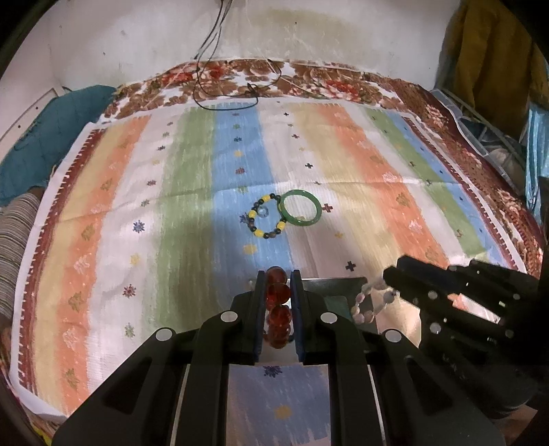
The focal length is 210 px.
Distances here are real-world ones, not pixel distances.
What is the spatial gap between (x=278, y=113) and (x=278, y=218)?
385 mm

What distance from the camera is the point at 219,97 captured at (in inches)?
23.82

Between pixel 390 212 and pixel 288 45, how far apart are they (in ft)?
2.787

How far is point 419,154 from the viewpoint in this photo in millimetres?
549

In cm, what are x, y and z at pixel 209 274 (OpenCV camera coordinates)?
(-9.7, 6.7, 28.0)

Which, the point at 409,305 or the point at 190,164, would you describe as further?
the point at 190,164

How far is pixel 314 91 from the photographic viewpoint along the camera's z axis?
68.2 centimetres

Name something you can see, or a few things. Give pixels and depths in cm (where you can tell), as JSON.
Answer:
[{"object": "striped cloth", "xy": [172, 206], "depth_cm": 34.1}, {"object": "red bead bracelet", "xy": [277, 295]}, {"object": "striped roll", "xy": [14, 247]}, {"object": "floral blanket", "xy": [309, 79], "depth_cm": 70.2}, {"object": "yellow-and-dark bead bracelet", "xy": [264, 220]}, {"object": "teal cushion", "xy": [45, 137]}]

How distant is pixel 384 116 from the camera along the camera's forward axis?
0.660m

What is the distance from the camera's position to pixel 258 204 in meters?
0.361

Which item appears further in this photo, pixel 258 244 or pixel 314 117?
pixel 314 117

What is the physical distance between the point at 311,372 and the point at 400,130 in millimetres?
777

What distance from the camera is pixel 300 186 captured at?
1.281ft

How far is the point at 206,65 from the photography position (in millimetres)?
676

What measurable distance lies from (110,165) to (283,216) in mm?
461

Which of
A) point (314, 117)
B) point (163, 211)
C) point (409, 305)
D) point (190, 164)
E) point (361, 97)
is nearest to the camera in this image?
point (409, 305)

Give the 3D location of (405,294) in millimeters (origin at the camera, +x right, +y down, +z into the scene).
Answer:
(90, 48, 124)

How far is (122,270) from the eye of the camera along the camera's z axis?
0.260 meters
